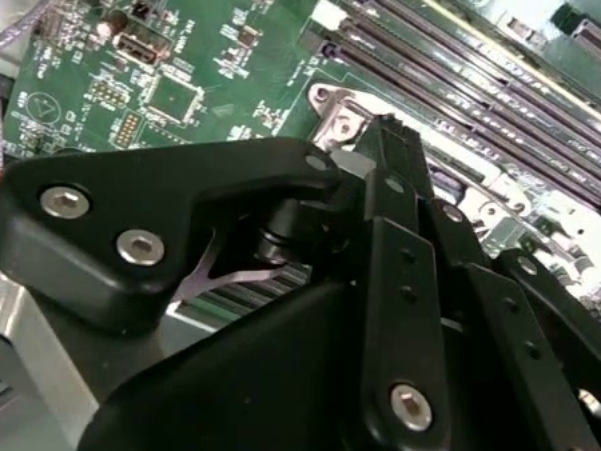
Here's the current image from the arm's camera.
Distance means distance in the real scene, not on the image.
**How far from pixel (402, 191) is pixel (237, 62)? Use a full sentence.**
The actual distance between pixel (237, 62) and pixel (402, 191) is close to 92 mm.

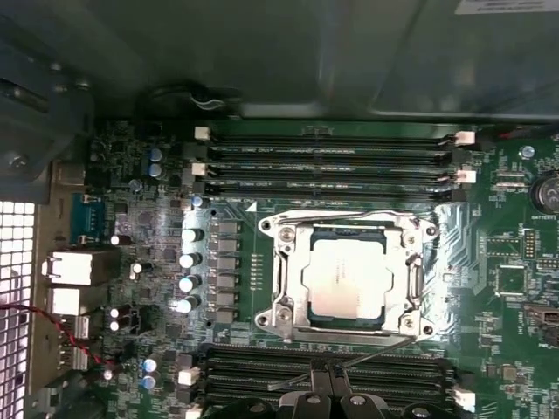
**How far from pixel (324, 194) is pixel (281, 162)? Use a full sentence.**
The actual distance between pixel (281, 162) and pixel (324, 194) is close to 31 mm.

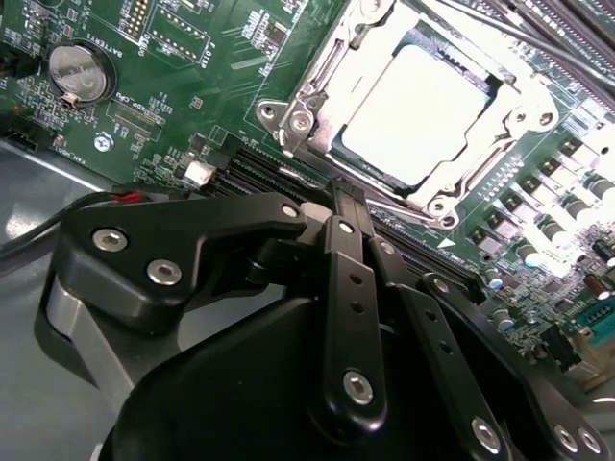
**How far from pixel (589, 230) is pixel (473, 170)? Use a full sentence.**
The actual distance between pixel (473, 170) and pixel (589, 230) is close to 71 mm.

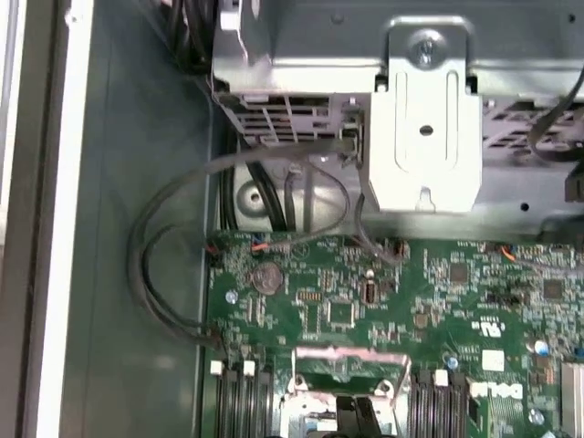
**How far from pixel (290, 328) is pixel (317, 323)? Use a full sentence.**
The actual distance between pixel (317, 323) and pixel (290, 328) is close to 17 mm.

